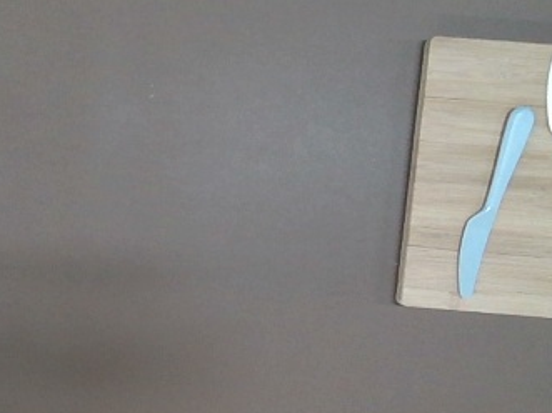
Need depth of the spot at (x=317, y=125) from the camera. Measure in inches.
Looks like 23.7 inches.
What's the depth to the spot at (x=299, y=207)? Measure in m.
Close to 0.601 metres.
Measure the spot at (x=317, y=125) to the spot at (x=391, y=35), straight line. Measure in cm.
I'd say 10.1 centimetres.
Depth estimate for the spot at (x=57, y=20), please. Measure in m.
That's 0.573 metres.
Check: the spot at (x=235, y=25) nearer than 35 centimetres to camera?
no
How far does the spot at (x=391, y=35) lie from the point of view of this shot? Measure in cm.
The camera is 60.7 centimetres from the spot at (x=391, y=35).
